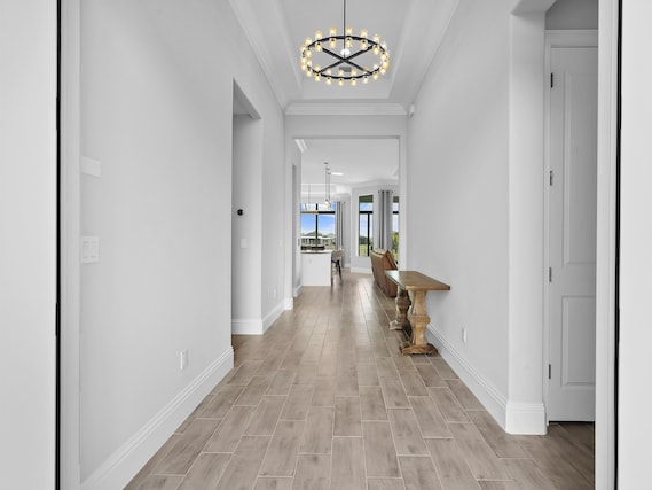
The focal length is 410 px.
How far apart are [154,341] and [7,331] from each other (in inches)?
47.2

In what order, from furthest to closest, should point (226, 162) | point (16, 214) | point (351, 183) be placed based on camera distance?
point (351, 183) > point (226, 162) > point (16, 214)

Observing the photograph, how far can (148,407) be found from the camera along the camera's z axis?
2.11 m

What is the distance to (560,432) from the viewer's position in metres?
2.34

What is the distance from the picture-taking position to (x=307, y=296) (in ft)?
25.8

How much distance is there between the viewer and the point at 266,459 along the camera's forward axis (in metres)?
2.07

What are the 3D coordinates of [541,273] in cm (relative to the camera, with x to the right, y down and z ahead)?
(128, 17, 237)

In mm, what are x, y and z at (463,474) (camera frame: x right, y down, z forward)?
(653, 1086, 1907)

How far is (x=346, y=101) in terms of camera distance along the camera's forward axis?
20.1ft

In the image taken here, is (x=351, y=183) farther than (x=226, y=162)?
Yes

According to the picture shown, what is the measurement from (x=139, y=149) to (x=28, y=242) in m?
1.06

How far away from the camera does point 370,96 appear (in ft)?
19.9

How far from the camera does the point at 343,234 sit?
1697cm

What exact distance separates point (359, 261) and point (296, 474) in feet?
41.8

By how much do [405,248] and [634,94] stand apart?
16.9 feet

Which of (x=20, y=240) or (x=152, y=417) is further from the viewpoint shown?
(x=152, y=417)

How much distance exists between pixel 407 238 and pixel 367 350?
8.41ft

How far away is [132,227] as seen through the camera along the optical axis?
195cm

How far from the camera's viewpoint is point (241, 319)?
4.78 metres

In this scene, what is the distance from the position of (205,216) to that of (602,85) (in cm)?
242

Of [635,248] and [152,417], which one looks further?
[152,417]

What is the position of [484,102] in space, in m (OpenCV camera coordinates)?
(1.12, -1.00, 2.84)

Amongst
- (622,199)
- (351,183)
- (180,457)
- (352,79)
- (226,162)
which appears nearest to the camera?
(622,199)
